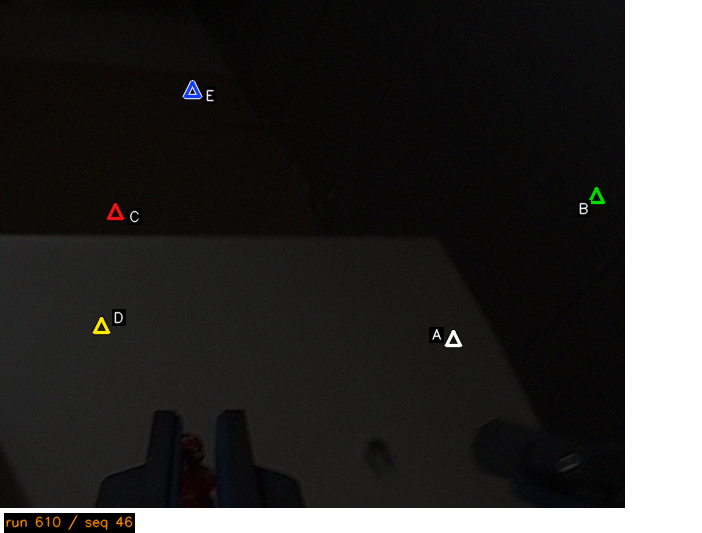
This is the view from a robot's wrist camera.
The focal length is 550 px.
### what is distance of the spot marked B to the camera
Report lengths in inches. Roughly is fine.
25 inches.

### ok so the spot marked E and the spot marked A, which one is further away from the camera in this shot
The spot marked E.

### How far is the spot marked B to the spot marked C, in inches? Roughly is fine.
30 inches.

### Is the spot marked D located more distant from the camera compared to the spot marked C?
No.

